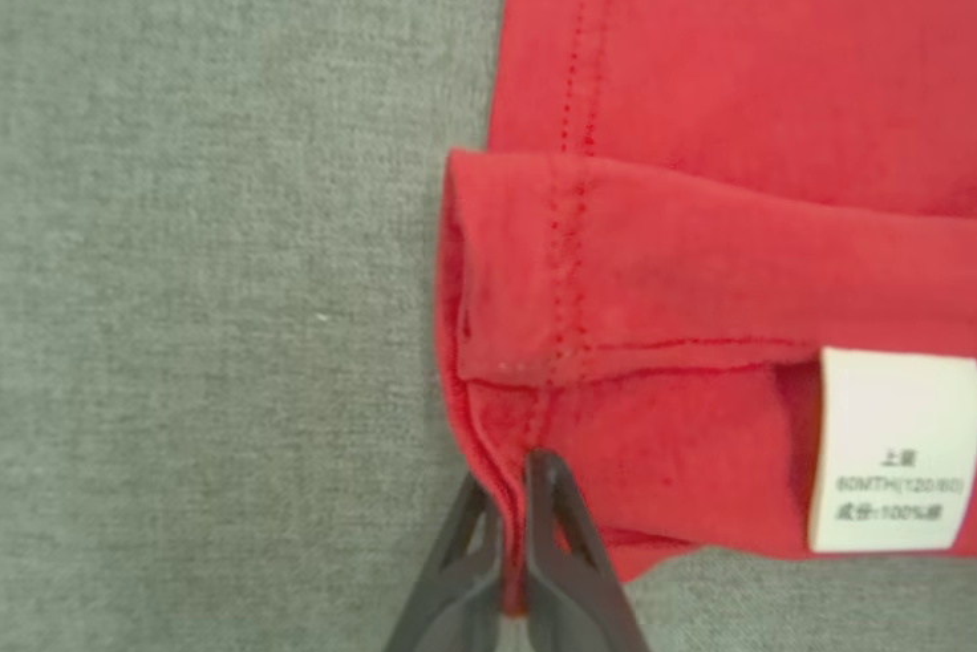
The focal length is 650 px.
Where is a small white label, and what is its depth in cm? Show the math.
Position in the image: (900, 397)
Edge pixels: (891, 550), (905, 354)
Span in the image = √((905 − 891)² + (550 − 354)²) = 196 px
Actual span ≈ 3.0 cm
Depth = focal length × actual span / span in the image = 650 × 3.0 / 196 = 9.9 cm
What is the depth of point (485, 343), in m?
0.090
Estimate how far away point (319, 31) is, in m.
0.096
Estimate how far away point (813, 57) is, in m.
0.109
